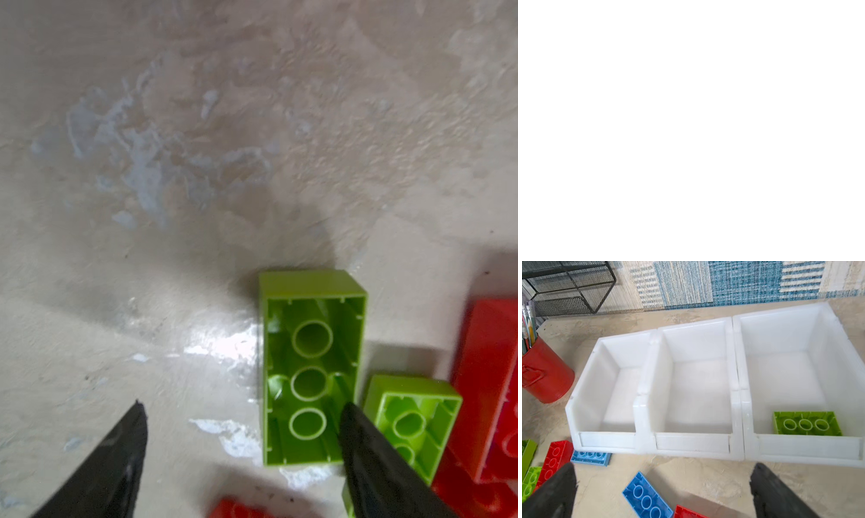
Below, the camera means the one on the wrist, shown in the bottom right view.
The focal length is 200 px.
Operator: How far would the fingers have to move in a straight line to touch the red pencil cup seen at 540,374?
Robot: 37.5 centimeters, roughly.
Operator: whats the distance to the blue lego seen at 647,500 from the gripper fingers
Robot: 18.1 centimeters from the fingertips.
